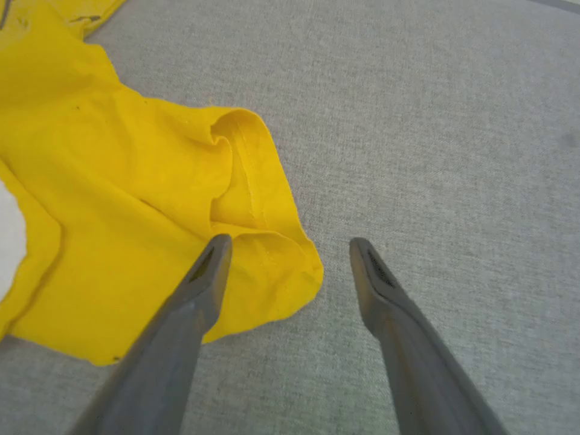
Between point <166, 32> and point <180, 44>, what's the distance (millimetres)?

~14mm

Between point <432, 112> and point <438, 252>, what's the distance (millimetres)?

~80mm

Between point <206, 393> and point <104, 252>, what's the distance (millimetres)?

~66mm

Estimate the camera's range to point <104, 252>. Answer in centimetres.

~11.4cm

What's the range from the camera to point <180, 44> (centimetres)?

~16.6cm

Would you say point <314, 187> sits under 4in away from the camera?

Nope

